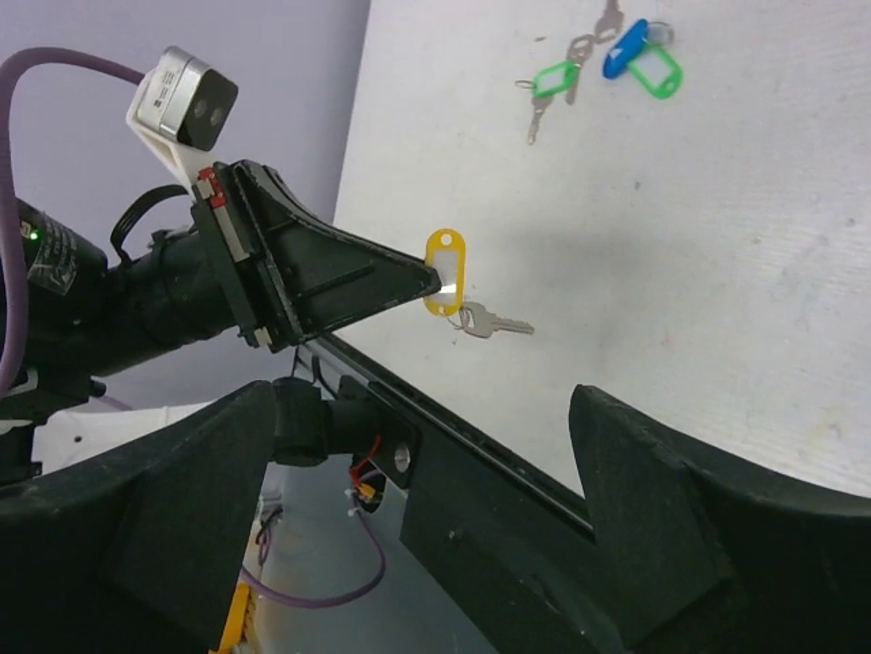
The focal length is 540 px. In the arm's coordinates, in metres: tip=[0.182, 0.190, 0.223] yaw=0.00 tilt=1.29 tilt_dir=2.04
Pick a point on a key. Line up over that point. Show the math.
Key: pixel (539, 102)
Where the gripper would land: (797, 403)
Offset right in the picture ≈ -0.172 m
Offset up in the picture ≈ 0.254 m
Picture right, in the arm's axes = (cos(yaw), sin(yaw)) = (cos(0.00), sin(0.00)) = (1.000, 0.000)
Picture up, in the arm's axes = (-sin(yaw), cos(yaw)) = (0.000, 1.000)
Move = offset right × picture right + offset up × picture up = -0.172 × (1.000, 0.000) + 0.254 × (0.000, 1.000) = (-0.172, 0.254) m
Target = tip + move = (0.182, 0.190) + (-0.172, 0.254) = (0.010, 0.444) m
Length of the move = √((-0.172)² + 0.254²) = 0.307 m
Lined up before moving (within 0.02 m)? 0.307 ≥ 0.02, so no
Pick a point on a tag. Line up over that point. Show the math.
Tag: pixel (445, 245)
Where the gripper would land: (797, 403)
Offset right in the picture ≈ -0.104 m
Offset up in the picture ≈ 0.084 m
Picture right, in the arm's axes = (cos(yaw), sin(yaw)) = (cos(0.00), sin(0.00)) = (1.000, 0.000)
Picture up, in the arm's axes = (-sin(yaw), cos(yaw)) = (0.000, 1.000)
Move = offset right × picture right + offset up × picture up = -0.104 × (1.000, 0.000) + 0.084 × (0.000, 1.000) = (-0.104, 0.084) m
Target = tip + move = (0.182, 0.190) + (-0.104, 0.084) = (0.078, 0.274) m
Length of the move = √((-0.104)² + 0.084²) = 0.134 m
Lined up before moving (within 0.02 m)? 0.134 ≥ 0.02, so no
